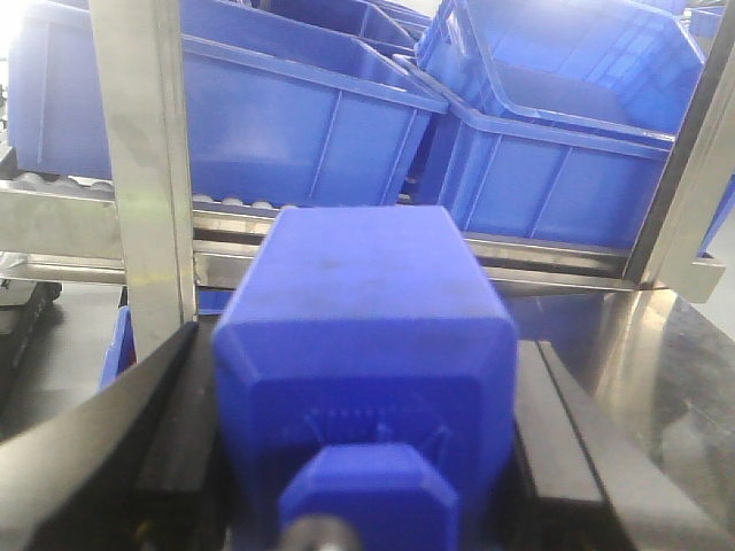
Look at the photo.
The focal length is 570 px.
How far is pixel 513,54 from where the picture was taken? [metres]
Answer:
The depth is 0.957 m.
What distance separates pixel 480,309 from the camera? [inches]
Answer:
Maybe 3.2 in.
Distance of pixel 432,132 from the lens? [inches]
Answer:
Close to 29.2 in.
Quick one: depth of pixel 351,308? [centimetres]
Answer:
I'd say 8.3 cm.
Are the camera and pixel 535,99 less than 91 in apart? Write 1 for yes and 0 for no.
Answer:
1
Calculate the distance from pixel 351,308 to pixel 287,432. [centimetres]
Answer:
They're about 1.9 cm apart.
